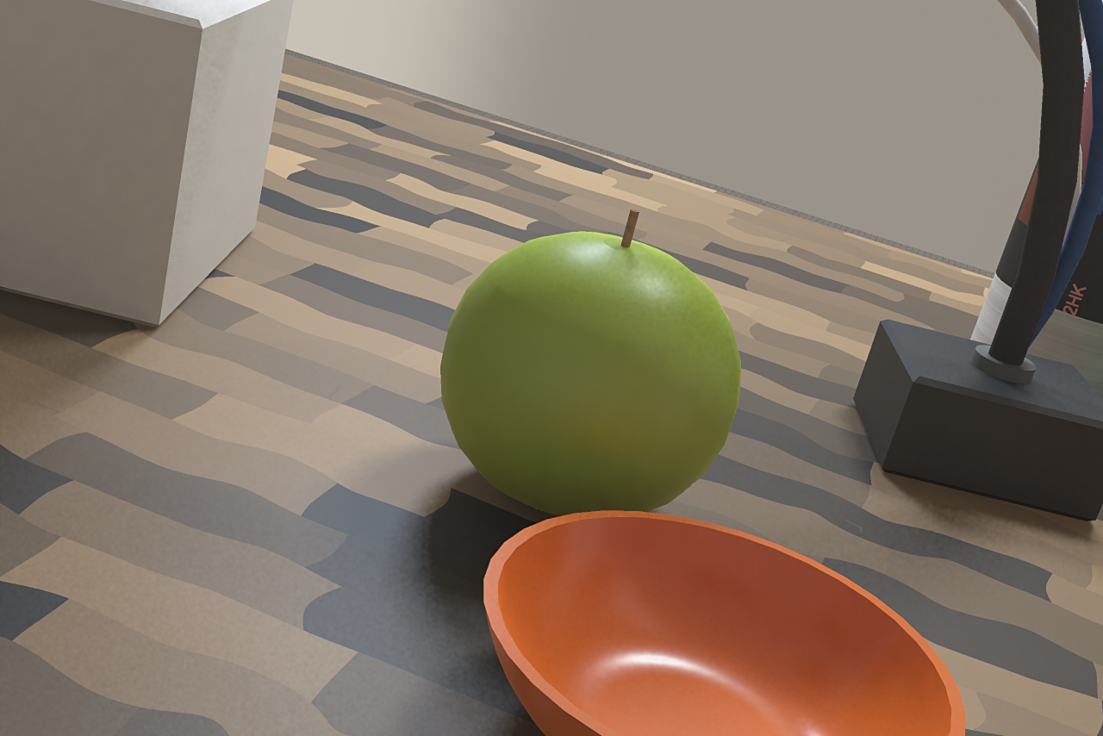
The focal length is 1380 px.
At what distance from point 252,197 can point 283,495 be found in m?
0.204

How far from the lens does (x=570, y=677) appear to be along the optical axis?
30.5cm

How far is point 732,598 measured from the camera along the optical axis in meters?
0.333

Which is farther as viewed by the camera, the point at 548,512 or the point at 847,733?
the point at 548,512

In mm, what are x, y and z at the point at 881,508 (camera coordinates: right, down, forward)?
(107, 46, 447)

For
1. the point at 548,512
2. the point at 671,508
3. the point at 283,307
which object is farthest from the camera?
the point at 283,307

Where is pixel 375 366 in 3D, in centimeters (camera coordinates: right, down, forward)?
(-5.8, 0.0, 45.5)

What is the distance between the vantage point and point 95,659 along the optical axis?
0.917 feet

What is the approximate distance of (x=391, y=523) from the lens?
361 millimetres

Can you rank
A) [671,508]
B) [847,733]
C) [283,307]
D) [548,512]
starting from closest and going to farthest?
1. [847,733]
2. [548,512]
3. [671,508]
4. [283,307]

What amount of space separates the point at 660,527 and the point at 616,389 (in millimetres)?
36

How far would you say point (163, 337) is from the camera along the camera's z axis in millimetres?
436

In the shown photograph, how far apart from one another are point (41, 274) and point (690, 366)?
215mm

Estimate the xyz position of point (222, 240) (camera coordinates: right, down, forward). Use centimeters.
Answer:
(-11.9, -4.6, 50.0)

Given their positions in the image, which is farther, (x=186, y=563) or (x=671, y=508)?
(x=671, y=508)

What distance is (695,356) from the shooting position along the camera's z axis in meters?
0.354

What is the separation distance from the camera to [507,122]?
206.62 inches

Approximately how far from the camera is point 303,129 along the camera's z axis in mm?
727

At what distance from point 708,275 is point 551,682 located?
38.1 centimetres

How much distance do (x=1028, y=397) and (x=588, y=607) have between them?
0.722 ft

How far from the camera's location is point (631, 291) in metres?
0.353

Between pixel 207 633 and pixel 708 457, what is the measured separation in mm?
140

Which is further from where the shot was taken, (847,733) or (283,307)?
(283,307)
